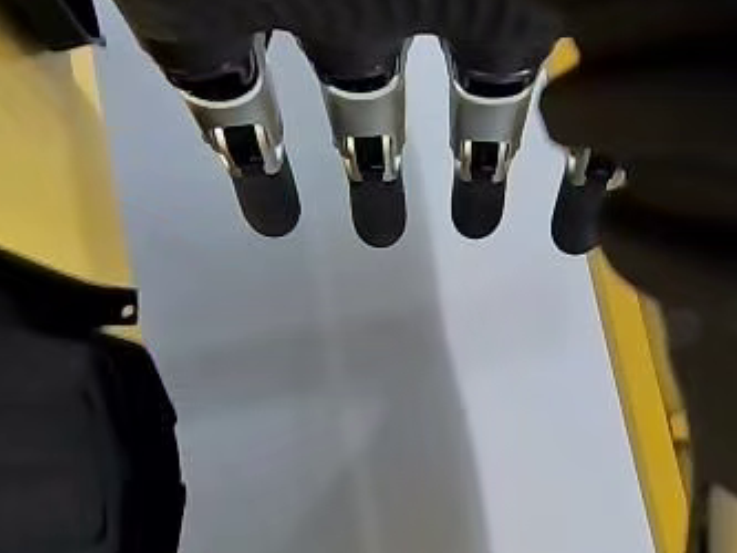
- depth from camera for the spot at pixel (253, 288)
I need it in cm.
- Around 72.8 centimetres.
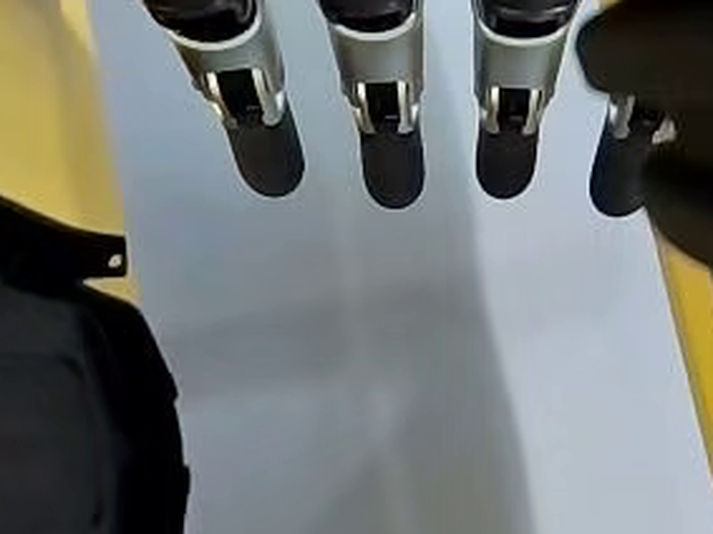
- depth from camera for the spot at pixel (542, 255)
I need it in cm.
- Around 73.9 centimetres.
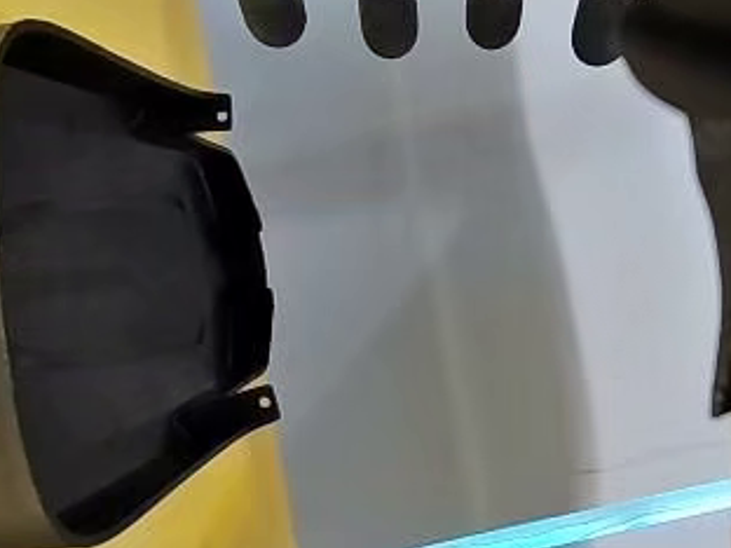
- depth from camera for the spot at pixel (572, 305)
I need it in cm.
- Around 71.8 centimetres.
